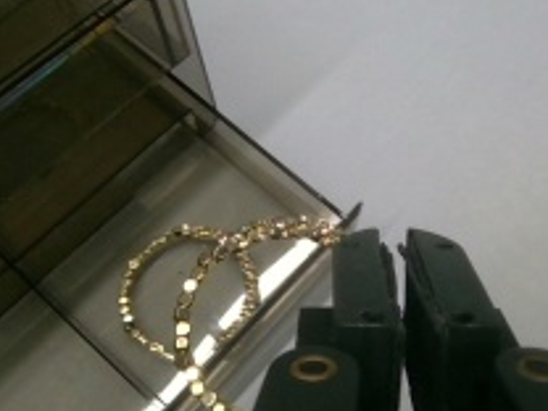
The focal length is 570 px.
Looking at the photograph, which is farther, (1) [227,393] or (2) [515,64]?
(2) [515,64]

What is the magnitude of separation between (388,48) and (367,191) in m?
0.064

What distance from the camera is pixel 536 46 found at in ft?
0.734

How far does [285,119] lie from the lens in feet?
0.704

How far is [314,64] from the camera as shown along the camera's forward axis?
22.5 cm

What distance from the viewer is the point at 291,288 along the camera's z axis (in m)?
0.186

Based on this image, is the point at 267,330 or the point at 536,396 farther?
the point at 267,330

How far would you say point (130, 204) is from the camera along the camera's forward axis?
20.2 centimetres

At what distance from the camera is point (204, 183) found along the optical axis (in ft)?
0.670

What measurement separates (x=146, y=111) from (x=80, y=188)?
0.030 m

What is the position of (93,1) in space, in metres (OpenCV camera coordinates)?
(-0.043, -0.049, 0.146)

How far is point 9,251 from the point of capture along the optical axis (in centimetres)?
17.3

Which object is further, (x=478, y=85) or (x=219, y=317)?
(x=478, y=85)

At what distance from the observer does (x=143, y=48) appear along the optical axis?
165 mm

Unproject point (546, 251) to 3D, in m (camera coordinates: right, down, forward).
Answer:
(0.093, 0.016, 0.185)

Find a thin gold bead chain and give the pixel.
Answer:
(196, 299)

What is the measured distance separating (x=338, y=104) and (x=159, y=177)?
0.071 meters

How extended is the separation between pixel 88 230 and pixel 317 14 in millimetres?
123
